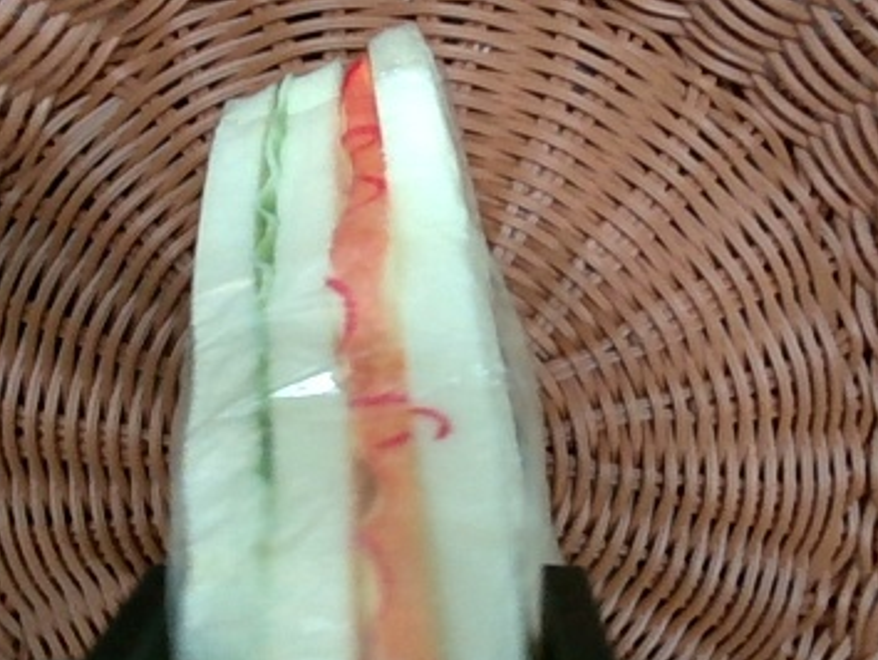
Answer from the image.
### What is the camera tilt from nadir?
10°

